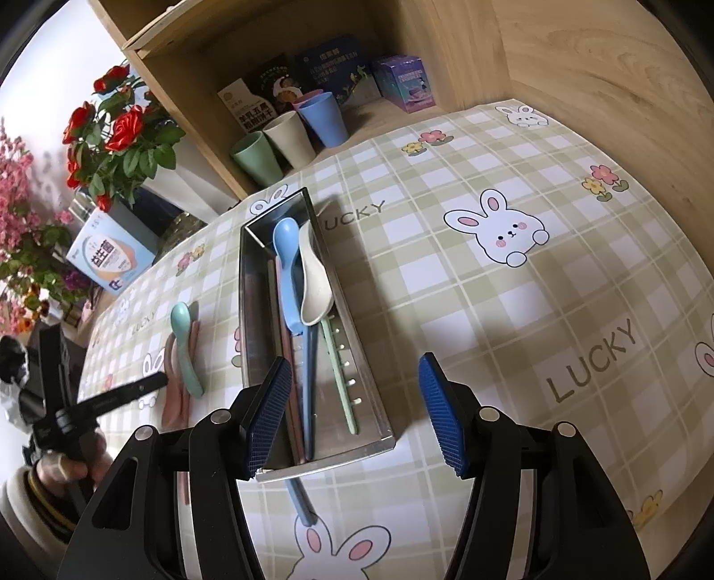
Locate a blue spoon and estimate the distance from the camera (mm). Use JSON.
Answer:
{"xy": [288, 272], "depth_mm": 265}

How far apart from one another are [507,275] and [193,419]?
334mm

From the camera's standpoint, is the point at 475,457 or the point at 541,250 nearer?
the point at 475,457

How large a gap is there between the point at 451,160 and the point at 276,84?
0.435 meters

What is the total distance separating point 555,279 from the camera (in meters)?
0.176

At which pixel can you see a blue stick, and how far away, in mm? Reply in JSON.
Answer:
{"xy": [299, 495], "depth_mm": 163}

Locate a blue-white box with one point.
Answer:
[109,259]

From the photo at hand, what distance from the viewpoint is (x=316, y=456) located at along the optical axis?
0.179 metres

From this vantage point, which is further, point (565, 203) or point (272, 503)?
point (565, 203)

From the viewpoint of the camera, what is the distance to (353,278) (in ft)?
0.839

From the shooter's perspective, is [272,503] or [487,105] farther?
[487,105]

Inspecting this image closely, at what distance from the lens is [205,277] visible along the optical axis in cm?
37.1

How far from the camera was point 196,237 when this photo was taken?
469 millimetres

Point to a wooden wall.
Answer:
(624,66)

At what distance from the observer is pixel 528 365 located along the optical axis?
15.6cm

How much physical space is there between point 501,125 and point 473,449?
426 millimetres

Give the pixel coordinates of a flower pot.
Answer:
(121,138)

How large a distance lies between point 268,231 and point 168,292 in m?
0.240

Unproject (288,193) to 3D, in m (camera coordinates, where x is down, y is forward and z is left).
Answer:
(-0.159, 0.400, 0.099)

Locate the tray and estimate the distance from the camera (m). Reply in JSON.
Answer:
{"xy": [249, 312], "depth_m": 0.239}

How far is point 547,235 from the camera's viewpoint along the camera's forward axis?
7.75 inches

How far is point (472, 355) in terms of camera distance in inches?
6.97

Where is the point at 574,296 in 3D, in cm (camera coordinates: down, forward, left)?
(0.0, 16.3, -17.1)
